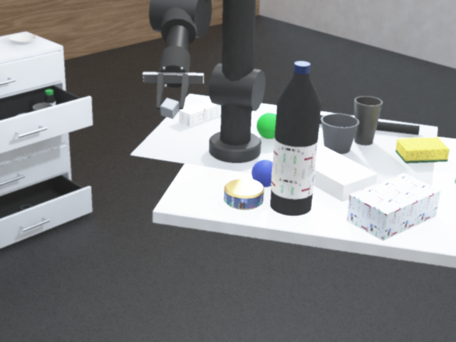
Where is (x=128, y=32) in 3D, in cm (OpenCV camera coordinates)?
(-70.6, -98.4, 535.4)

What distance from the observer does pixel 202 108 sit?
1.966m

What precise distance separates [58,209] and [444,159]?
1.735 m

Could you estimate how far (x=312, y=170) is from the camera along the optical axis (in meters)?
1.517

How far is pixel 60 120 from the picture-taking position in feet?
9.379

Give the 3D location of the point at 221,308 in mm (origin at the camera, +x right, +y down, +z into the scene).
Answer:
(-24, 478, 2630)

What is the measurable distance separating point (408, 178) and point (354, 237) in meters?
0.203

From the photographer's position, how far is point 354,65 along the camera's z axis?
515.5 centimetres

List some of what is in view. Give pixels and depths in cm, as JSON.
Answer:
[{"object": "sponge", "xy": [422, 149], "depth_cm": 178.2}, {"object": "cube", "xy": [169, 108], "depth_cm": 138.7}]

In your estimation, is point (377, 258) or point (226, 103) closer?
point (226, 103)

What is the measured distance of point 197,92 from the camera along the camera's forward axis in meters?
4.569

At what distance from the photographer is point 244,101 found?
66.81 inches

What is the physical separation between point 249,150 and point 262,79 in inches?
6.57

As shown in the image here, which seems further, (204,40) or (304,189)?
(204,40)

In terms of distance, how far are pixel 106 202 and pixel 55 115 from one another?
0.583 metres

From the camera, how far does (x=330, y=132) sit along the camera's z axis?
5.897 ft

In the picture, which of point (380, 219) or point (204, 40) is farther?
point (204, 40)

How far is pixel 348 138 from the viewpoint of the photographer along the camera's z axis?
1802 mm
